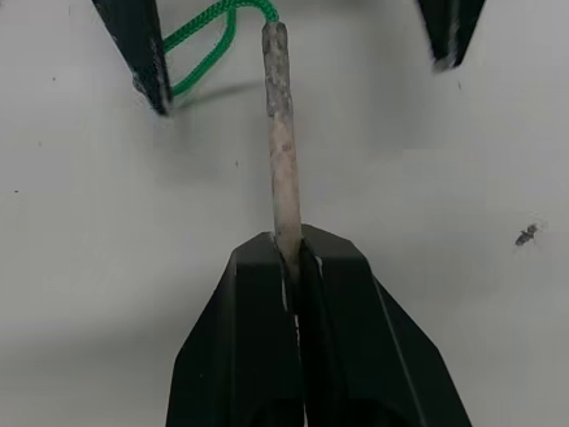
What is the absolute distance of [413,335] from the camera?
0.069 meters

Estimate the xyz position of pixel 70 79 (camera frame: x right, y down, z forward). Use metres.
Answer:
(-0.056, -0.035, 0.129)

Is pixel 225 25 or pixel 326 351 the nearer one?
pixel 326 351

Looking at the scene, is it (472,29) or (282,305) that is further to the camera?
(472,29)

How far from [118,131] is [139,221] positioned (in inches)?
0.96

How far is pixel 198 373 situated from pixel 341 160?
7.8 cm

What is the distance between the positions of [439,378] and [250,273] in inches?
1.12

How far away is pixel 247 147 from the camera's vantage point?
5.09 inches

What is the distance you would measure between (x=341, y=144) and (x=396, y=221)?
0.024 metres

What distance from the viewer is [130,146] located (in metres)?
0.126

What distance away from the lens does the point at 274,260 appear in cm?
7.9

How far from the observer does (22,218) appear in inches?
4.67

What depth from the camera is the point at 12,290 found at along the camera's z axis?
11.5 cm

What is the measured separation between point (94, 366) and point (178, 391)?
2.32 inches

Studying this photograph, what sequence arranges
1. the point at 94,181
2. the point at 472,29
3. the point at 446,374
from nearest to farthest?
1. the point at 446,374
2. the point at 472,29
3. the point at 94,181

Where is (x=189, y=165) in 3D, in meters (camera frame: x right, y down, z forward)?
(-0.024, -0.012, 0.126)

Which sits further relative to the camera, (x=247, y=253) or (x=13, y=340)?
(x=13, y=340)

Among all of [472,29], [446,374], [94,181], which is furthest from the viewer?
[94,181]

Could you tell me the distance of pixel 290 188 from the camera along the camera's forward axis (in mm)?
94

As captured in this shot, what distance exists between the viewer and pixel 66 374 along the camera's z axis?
0.112 metres

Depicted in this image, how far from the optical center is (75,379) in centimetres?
11.2

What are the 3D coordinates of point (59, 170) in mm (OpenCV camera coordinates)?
(-56, -11, 122)

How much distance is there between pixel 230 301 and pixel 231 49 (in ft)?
0.279
